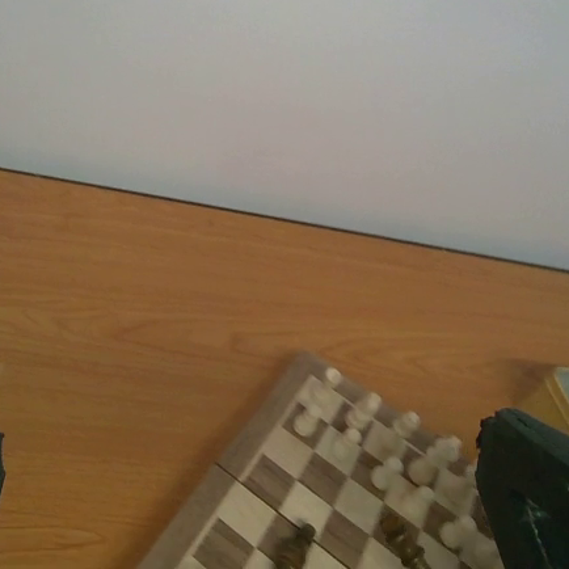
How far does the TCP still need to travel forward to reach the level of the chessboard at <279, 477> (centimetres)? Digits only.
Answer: 19.7
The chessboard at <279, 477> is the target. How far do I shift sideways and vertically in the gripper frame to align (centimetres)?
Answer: 3.0 right; 22.8 down
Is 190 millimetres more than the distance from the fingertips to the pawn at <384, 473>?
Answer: nope
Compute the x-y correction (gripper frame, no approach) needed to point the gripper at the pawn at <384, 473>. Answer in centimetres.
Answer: 11.0 right; 23.7 down
